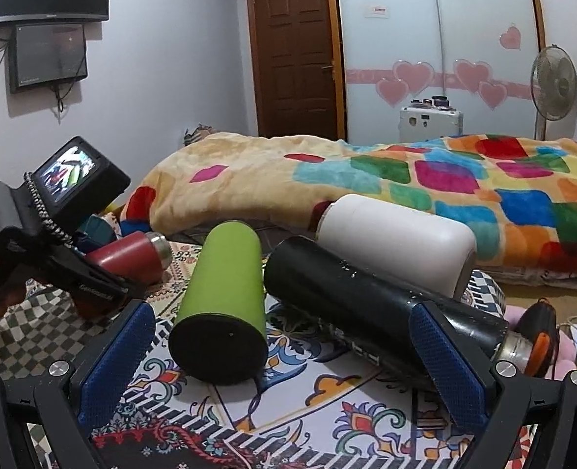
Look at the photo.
What distance is the green cup at (x=224, y=308) from the camera at?
1) 267 millimeters
2) 175 millimeters
Answer: 2)
What distance is the black cup at (x=363, y=303) from the camera at?
1) 184 millimeters
2) 310 millimeters
3) 109 millimeters
Answer: 1)
What distance is the colourful blanket at (x=412, y=184) from the camera at?
1) 1157 millimeters
2) 2164 millimeters
3) 619 millimeters
Answer: 3)
What distance is the red cup at (x=128, y=261) from the camera at?
1) 275 millimeters
2) 190 millimeters
Answer: 1)
What distance is pixel (x=398, y=346) from the camera at?
1) 162 millimeters
2) 349 millimeters
3) 238 millimeters
Answer: 1)
What distance is pixel (x=255, y=43) from the camera at?
1) 2423 millimeters
2) 4436 millimeters
Answer: 1)
